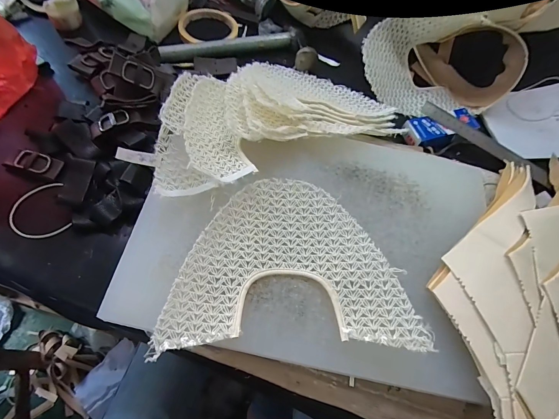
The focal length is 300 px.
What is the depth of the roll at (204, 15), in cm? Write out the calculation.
Endpoints: (177, 29), (237, 22)
True span ≈ 9.5 cm
Apparent span = sqrt((237 - 177)^2 + (29 - 22)^2) = 60 px
Distance = focal length * true span / apparent span = 300 * 9.5 / 60 = 47.5 cm
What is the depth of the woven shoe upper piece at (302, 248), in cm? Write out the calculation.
Endpoints: (149, 340), (432, 332)
True span ≈ 26.0 cm
Apparent span = sqrt((432 - 149)^2 + (340 - 332)^2) = 283 px
Distance = focal length * true span / apparent span = 300 * 26.0 / 283 = 27.6 cm
